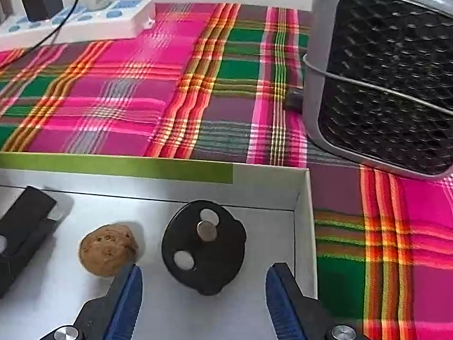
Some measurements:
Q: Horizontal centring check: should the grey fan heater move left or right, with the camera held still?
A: Left.
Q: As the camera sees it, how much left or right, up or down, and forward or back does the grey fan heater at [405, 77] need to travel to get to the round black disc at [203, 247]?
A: Left 10.4 cm, down 8.5 cm, forward 1.2 cm.
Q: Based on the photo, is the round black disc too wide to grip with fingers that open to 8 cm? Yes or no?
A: No.
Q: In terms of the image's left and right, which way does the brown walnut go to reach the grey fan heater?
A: Right.
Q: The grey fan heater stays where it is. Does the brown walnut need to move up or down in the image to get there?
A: Up.
